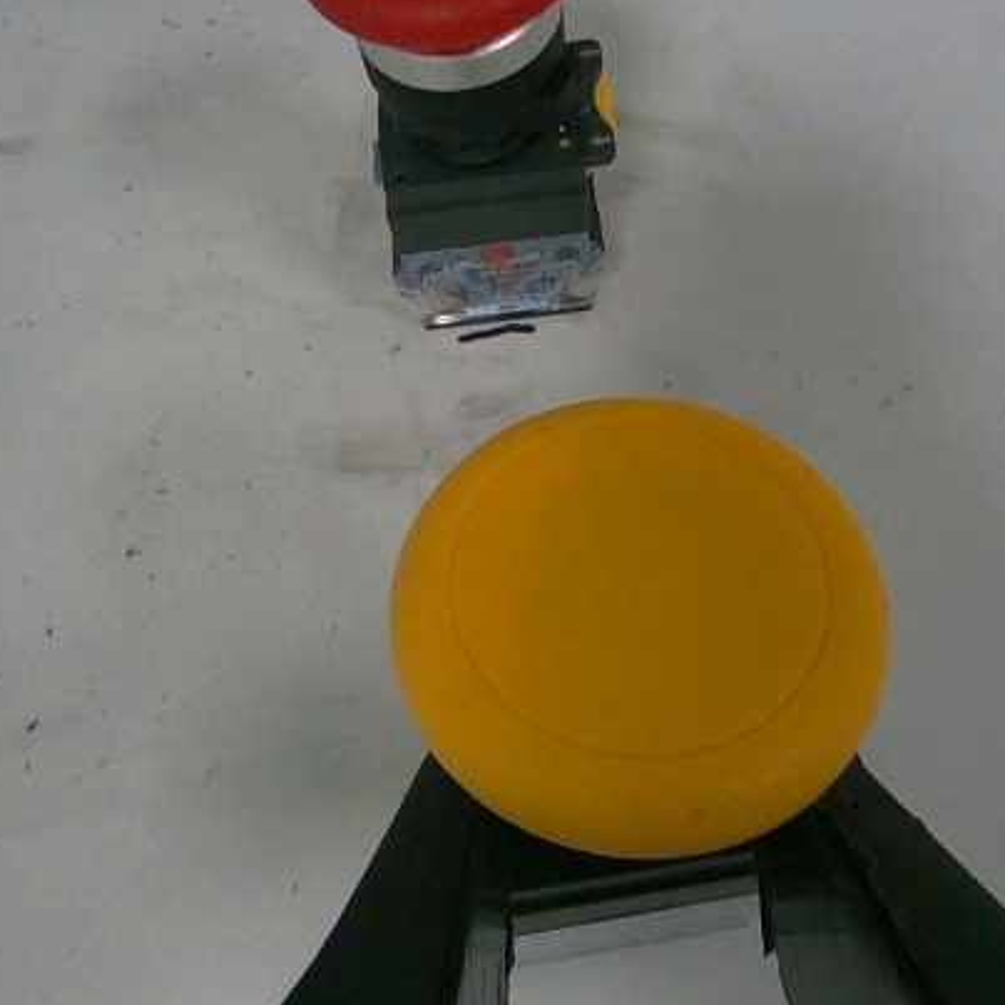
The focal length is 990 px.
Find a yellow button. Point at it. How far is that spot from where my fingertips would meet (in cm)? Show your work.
Where the fingertips would meet: at (580, 704), depth ≈ 10.0 cm
Yellow button: at (640, 605), depth ≈ 7.3 cm
Ahead = object depth − fingertip depth = 7.3 − 10.0 = -2.7 cm
Right of the fingertips ≈ 0.2 cm
Down from the fingertips ≈ -1.3 cm
Total distance = √(ahead² + right² + down²) = √((-2.7)² + 0.2² + (-1.3)²) = 3.0 cm
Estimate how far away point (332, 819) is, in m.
0.156
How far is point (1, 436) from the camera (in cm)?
18.8
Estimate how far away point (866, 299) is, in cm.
18.0
